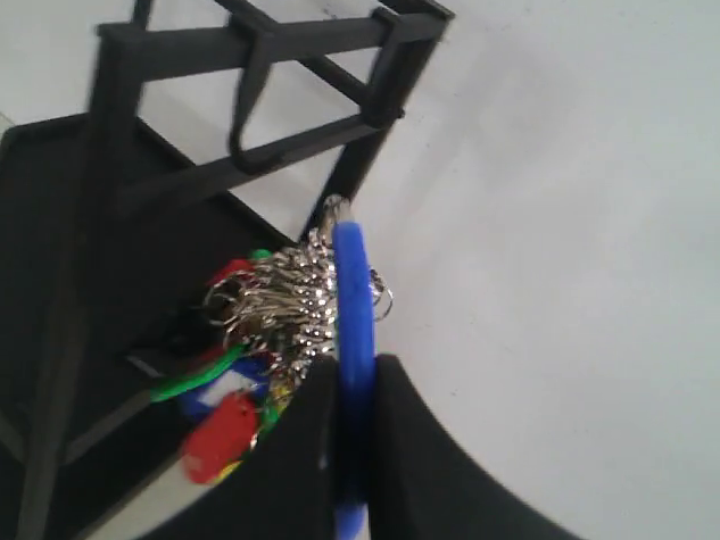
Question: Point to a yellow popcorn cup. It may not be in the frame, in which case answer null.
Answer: null

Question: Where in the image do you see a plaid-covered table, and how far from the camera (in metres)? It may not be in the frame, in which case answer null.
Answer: null

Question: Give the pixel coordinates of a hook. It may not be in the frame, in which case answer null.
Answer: [248, 110]

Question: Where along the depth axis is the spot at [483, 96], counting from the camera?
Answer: 0.409 m.

